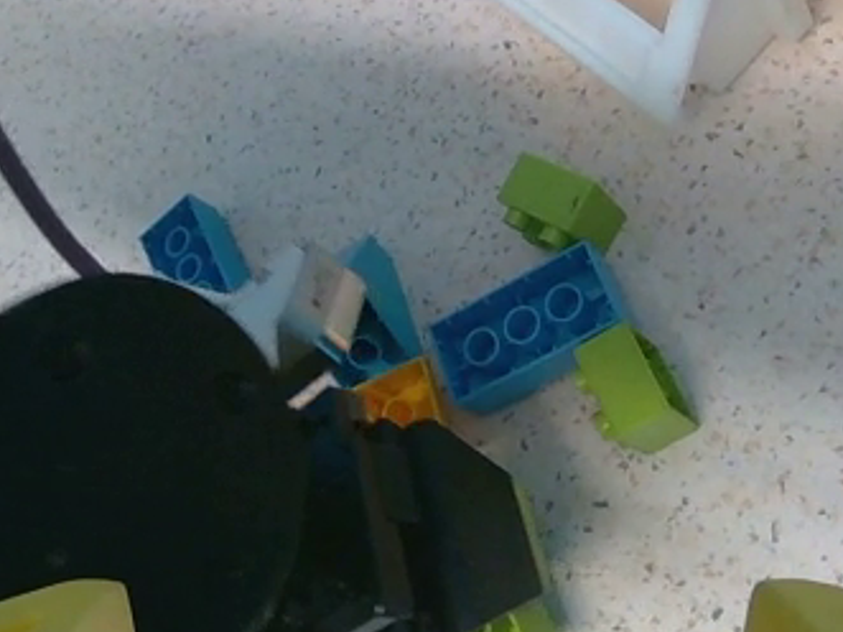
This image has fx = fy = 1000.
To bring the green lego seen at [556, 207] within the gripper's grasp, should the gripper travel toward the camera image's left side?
no

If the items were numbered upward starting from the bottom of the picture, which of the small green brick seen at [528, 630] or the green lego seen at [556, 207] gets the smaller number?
the small green brick

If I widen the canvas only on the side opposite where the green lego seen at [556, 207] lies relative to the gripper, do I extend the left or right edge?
left

